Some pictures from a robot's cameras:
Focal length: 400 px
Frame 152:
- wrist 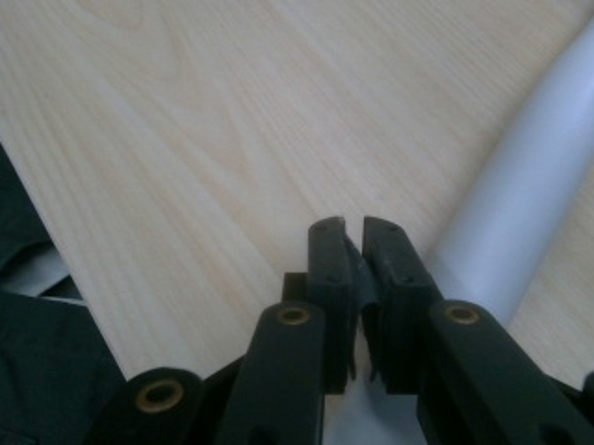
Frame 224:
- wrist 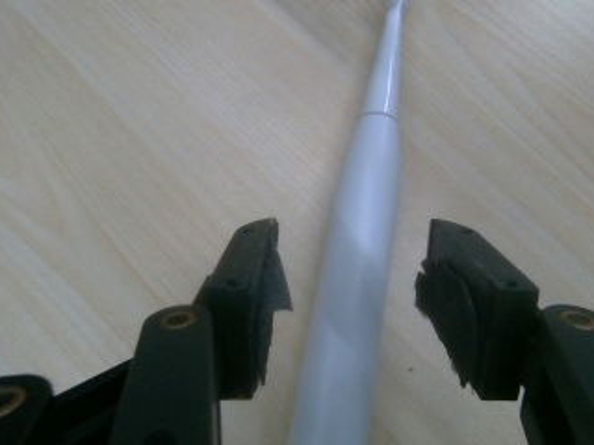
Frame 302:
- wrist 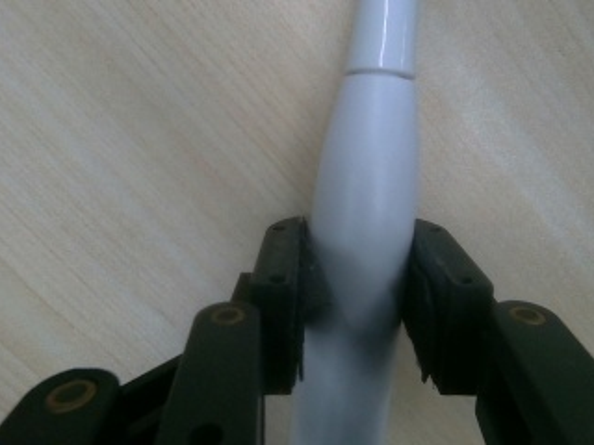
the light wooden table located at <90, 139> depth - 11 centimetres.
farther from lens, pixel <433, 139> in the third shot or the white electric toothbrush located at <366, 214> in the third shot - Pixel <433, 139> in the third shot.
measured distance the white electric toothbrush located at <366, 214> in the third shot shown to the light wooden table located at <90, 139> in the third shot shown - 8 centimetres.
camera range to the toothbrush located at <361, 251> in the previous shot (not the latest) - 14 centimetres.
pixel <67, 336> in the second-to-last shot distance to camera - 15 centimetres.
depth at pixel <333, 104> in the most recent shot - 10 centimetres.
